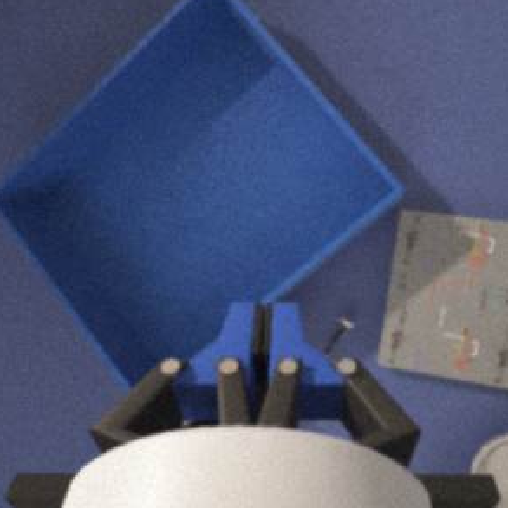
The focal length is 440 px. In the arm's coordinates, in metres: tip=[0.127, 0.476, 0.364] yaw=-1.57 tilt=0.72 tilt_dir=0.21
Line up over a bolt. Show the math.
Bolt: at (338, 333)
Spot straight below the gripper: (338, 277)
Offset right in the image ≈ 0.001 m
Offset up in the image ≈ -0.053 m
Image right, in the arm's axes = (cos(yaw), sin(yaw)) = (cos(-1.57), sin(-1.57)) = (0.001, -1.000)
Image up, in the arm's axes = (-sin(yaw), cos(yaw)) = (1.000, 0.001)
Move = offset right × image right + offset up × image up = 0.001 × (0.001, -1.000) + (-0.053) × (1.000, 0.001) = (-0.053, -0.001) m
Target = tip + move = (0.127, 0.476) + (-0.053, -0.001) = (0.074, 0.475) m
Distance to move = √((-0.053)² + (-0.001)²) = 0.053 m
Lined up before the move (within 0.02 m)? 0.053 ≥ 0.02, so no
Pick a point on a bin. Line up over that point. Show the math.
Bin: at (189, 186)
Spot straight below the gripper: (338, 277)
Offset right in the image ≈ -0.151 m
Offset up in the image ≈ 0.090 m
Image right, in the arm's axes = (cos(yaw), sin(yaw)) = (cos(-1.57), sin(-1.57)) = (0.001, -1.000)
Image up, in the arm's axes = (-sin(yaw), cos(yaw)) = (1.000, 0.001)
Move = offset right × image right + offset up × image up = -0.151 × (0.001, -1.000) + 0.090 × (1.000, 0.001) = (0.090, 0.151) m
Target = tip + move = (0.127, 0.476) + (0.090, 0.151) = (0.217, 0.627) m
Distance to move = √(0.090² + 0.151²) = 0.176 m
Lined up before the move (within 0.02 m)? 0.176 ≥ 0.02, so no
